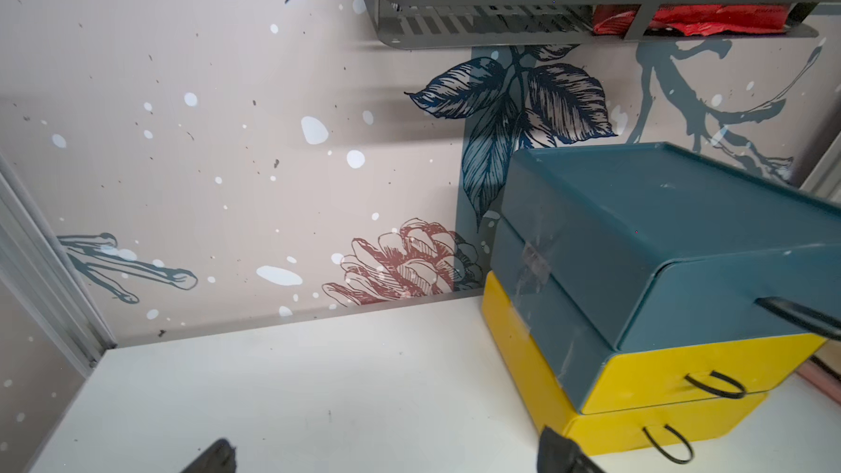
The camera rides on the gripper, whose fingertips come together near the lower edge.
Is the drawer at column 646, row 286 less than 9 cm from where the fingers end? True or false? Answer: False
